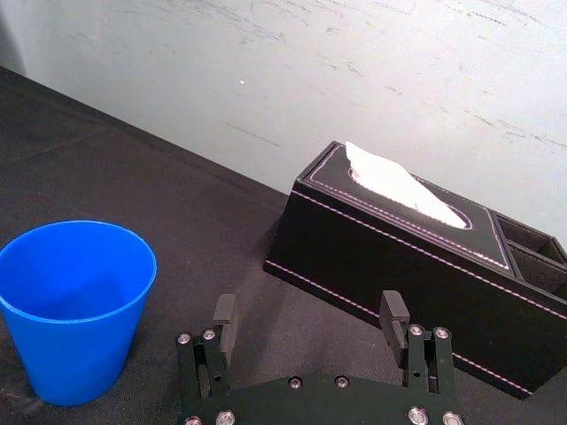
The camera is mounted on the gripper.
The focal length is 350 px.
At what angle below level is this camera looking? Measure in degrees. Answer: Approximately 31°
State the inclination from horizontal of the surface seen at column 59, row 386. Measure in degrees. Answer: Approximately 83°
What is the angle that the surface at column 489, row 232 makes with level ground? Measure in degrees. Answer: Approximately 0°
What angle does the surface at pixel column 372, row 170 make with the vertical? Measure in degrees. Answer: Approximately 59°
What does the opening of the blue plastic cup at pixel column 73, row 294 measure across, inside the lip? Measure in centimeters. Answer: Approximately 6.1cm
